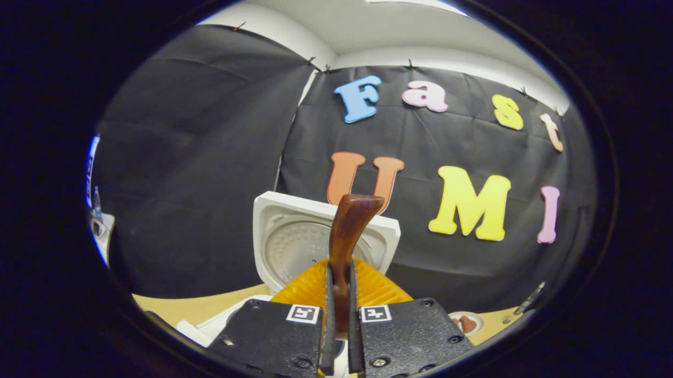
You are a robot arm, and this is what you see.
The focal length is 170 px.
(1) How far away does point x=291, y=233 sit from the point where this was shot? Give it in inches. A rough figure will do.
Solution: Approx. 10in
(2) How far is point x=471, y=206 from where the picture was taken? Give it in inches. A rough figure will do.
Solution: Approx. 21in
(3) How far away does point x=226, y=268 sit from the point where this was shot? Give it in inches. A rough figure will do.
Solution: Approx. 28in
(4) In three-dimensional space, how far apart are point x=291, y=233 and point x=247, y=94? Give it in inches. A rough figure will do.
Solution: Approx. 39in
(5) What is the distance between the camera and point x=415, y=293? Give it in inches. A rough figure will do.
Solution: Approx. 21in
